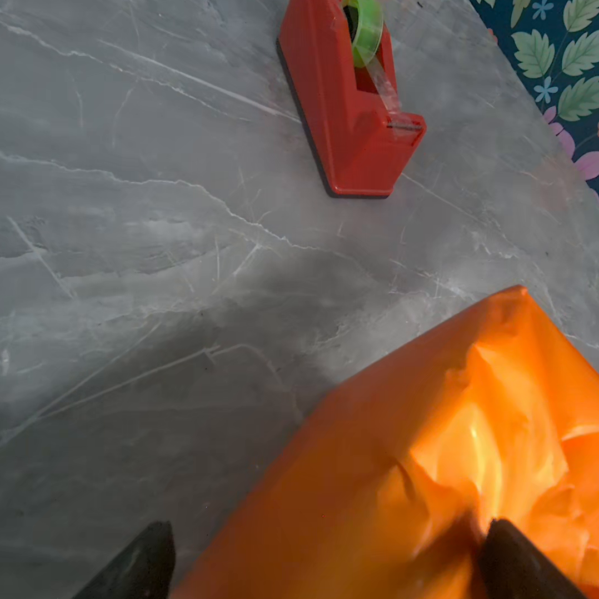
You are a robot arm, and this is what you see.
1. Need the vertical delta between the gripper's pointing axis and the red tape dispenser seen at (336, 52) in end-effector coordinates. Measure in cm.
Up: 12.8 cm
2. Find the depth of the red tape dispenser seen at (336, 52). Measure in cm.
24.3 cm
